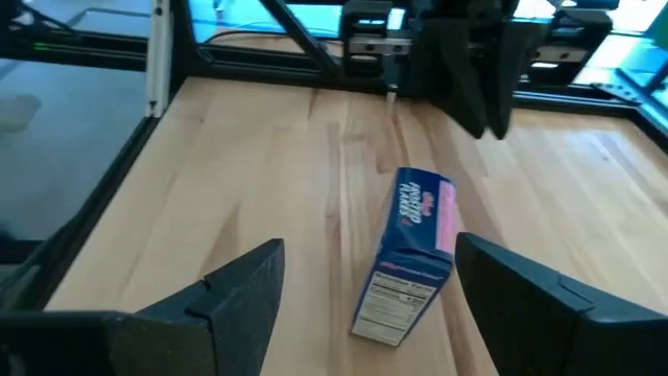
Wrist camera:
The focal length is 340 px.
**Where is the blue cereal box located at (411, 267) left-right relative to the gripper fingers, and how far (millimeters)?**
Estimate: 28mm to the right.

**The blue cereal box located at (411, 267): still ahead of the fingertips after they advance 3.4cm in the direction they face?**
Yes.

